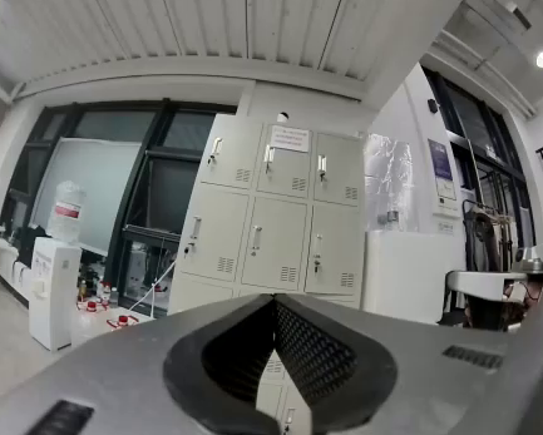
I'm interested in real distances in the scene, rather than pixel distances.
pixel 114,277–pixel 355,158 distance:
2.22 m.
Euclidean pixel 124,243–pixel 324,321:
2.09 m.
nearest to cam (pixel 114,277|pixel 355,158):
Pixel 355,158.
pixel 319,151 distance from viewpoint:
1.01 m.
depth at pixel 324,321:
0.08 m.
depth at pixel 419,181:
1.56 m.
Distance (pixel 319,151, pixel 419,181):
1.31 m.
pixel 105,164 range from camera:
1.69 m.
